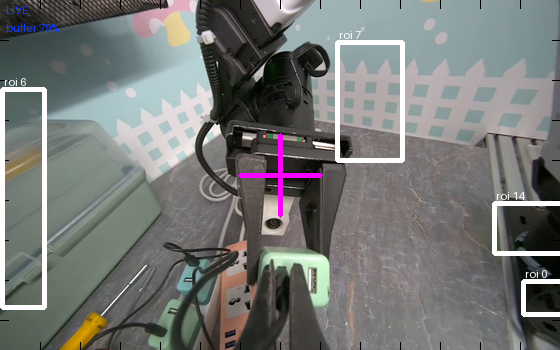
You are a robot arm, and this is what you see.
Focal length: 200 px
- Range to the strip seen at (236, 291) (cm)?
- Depth: 26.3 cm.
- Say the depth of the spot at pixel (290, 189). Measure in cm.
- About 18.4 cm from the camera.
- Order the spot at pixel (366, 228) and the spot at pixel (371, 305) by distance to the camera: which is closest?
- The spot at pixel (371, 305) is the nearer one.
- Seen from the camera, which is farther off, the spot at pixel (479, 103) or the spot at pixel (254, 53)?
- The spot at pixel (479, 103) is further away.
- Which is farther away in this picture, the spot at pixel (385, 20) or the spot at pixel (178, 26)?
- Looks like the spot at pixel (178, 26).
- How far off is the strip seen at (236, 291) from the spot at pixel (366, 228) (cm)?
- About 22.6 cm.
